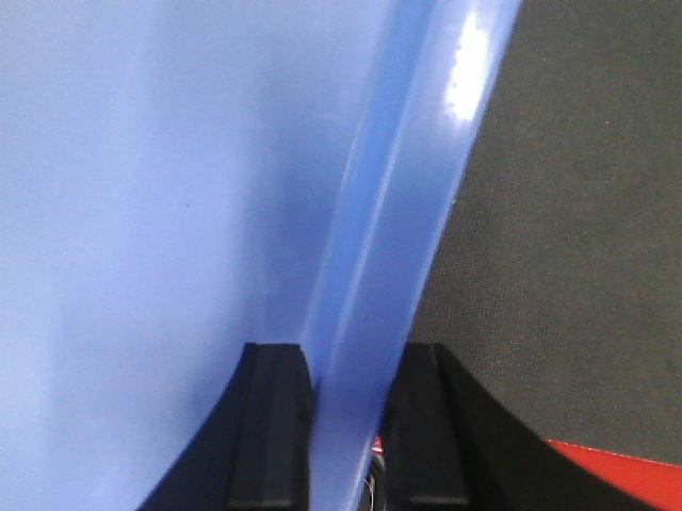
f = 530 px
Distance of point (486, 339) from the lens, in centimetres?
32.5

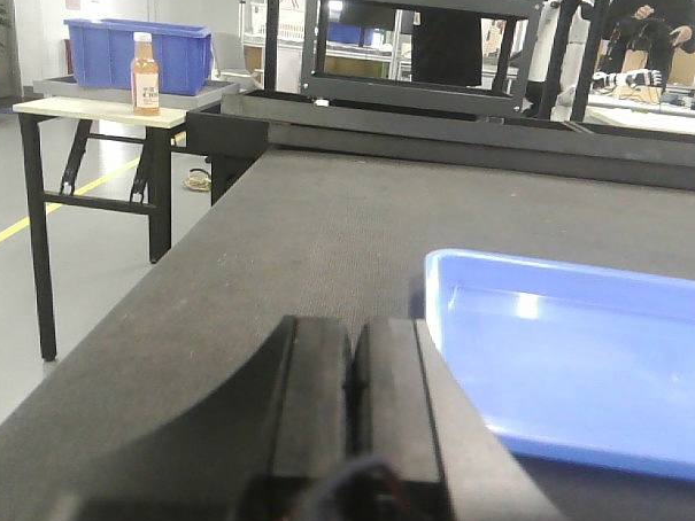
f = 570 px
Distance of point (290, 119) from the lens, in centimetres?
112.1

